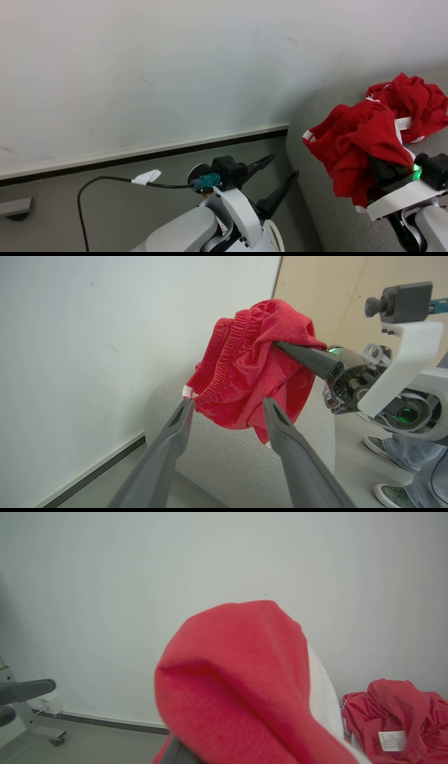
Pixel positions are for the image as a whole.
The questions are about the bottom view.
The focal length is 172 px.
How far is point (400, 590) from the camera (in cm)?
43.0
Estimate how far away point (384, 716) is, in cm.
26.2
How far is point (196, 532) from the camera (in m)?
0.47
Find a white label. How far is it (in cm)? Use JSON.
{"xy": [392, 741], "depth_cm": 22.7}
